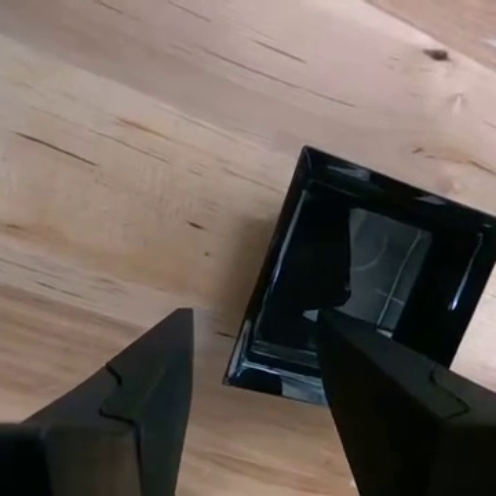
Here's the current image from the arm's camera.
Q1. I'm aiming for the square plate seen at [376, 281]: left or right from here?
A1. right

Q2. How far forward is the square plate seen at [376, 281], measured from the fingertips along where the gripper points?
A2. 21 millimetres

